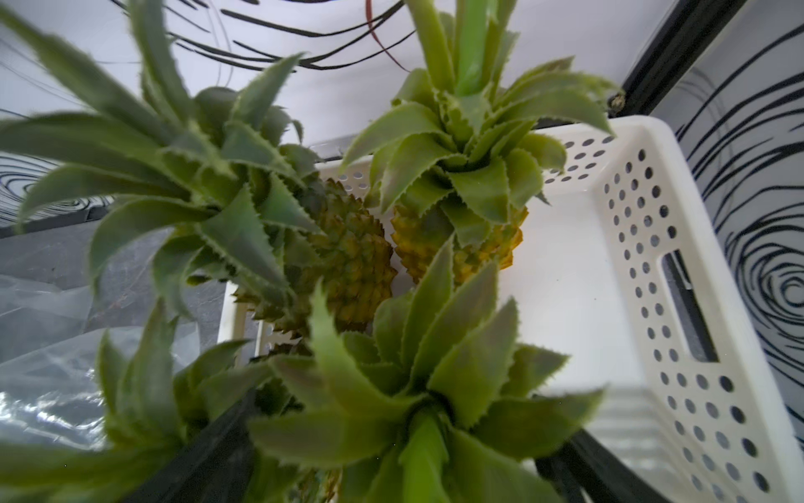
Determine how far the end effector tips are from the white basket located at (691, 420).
around 8.8 inches
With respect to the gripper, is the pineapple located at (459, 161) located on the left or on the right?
right
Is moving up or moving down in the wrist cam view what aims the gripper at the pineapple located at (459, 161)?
up
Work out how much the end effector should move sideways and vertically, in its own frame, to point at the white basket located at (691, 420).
7.8 inches to the right / 3.5 inches down
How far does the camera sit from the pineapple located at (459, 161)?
around 4.7 inches
